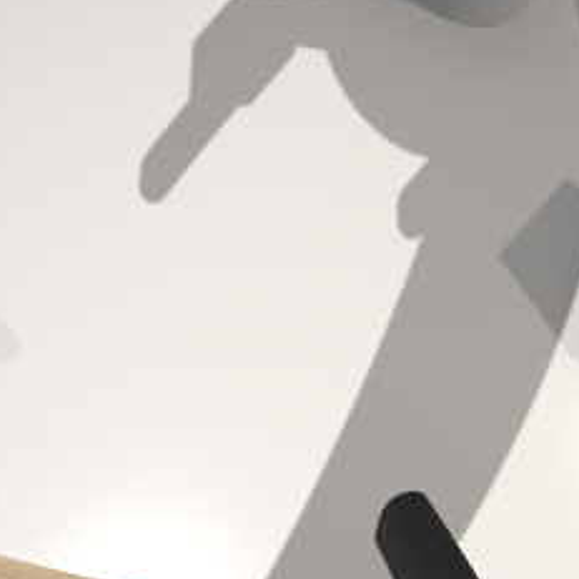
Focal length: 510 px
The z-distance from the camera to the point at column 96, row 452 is 17.5 centimetres.
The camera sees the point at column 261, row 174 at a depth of 18.4 centimetres.
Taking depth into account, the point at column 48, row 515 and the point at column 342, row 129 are 18.9 centimetres apart.
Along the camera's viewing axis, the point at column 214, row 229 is 18.1 centimetres out.
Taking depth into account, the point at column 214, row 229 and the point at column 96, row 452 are 9.5 centimetres apart.
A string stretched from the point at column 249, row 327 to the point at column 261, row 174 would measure 5.6 centimetres.
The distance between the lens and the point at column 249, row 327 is 18.1 centimetres.
